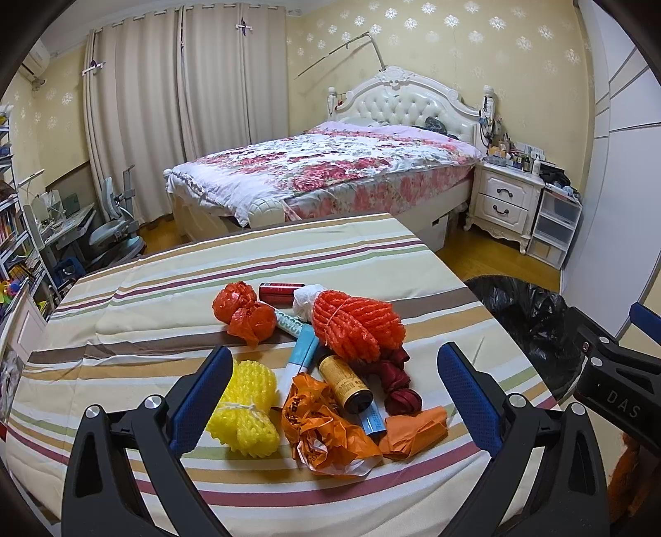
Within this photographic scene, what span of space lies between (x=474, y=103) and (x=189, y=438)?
2.444m

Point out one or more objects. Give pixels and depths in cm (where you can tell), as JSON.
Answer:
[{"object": "yellow foam net", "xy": [243, 409]}, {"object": "red foam net", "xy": [355, 324]}, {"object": "orange plastic bag", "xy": [322, 429], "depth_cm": 13.3}, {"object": "brown can", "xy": [345, 382], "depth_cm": 17.6}, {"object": "striped desk", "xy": [124, 330], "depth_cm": 25.9}]

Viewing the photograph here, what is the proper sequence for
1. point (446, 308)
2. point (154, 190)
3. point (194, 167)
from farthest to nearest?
point (154, 190)
point (194, 167)
point (446, 308)

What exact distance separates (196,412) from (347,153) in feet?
3.888

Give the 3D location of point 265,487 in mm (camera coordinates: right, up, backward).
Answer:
(-50, -154, -133)

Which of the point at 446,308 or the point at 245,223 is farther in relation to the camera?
the point at 245,223

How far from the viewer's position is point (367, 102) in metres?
2.175

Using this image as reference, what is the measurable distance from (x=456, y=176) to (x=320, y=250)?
1.355m

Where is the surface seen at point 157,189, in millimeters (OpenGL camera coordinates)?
(-1905, 947, -2134)

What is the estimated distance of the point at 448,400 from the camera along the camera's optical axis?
18.4cm

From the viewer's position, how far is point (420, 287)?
305 mm

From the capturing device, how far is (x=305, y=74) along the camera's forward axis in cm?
249.6

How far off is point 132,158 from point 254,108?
1532 mm

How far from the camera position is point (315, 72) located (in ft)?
7.956

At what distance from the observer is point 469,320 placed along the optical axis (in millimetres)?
254

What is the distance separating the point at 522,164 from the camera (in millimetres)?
1382

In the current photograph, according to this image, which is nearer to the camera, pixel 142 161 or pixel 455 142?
pixel 455 142

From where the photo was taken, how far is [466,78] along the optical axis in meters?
1.434
